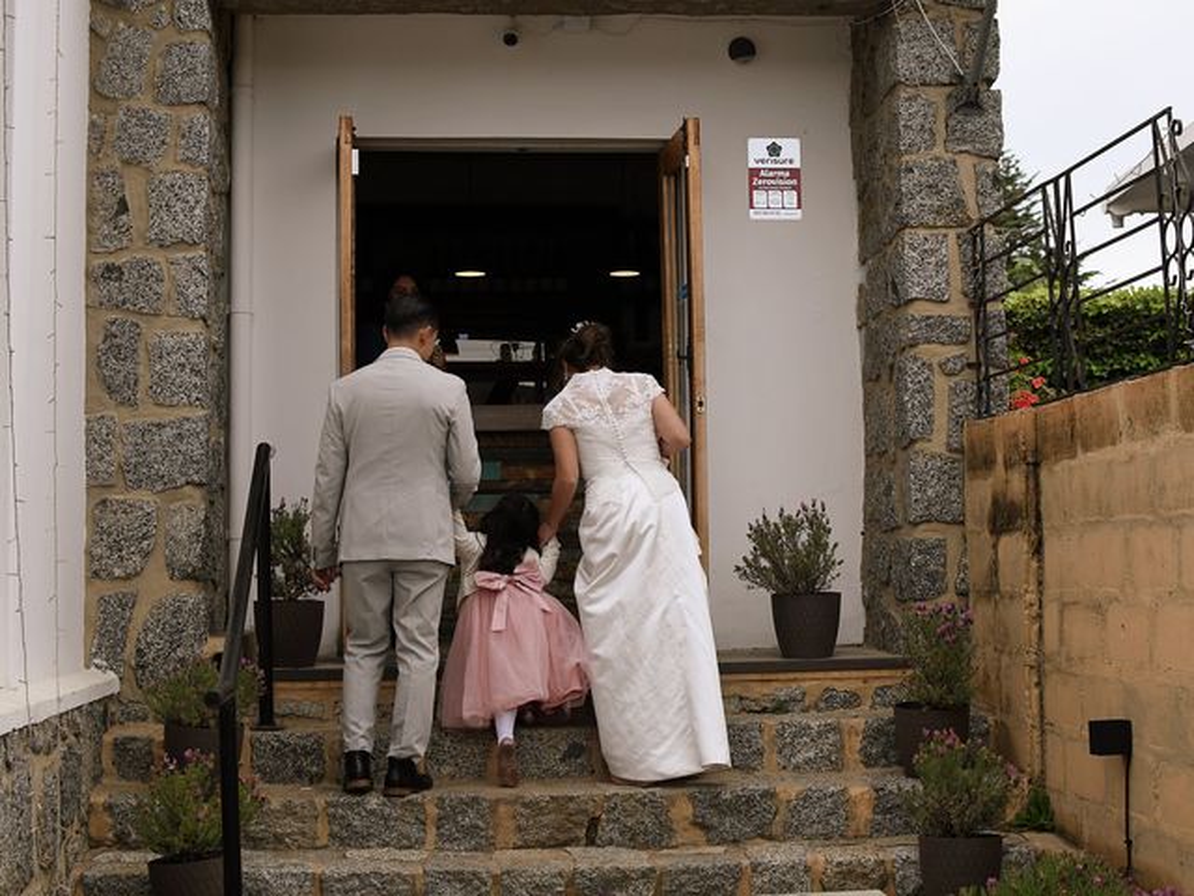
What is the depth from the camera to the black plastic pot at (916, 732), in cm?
580.1
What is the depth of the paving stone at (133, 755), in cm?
578.9
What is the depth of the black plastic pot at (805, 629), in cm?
644.9
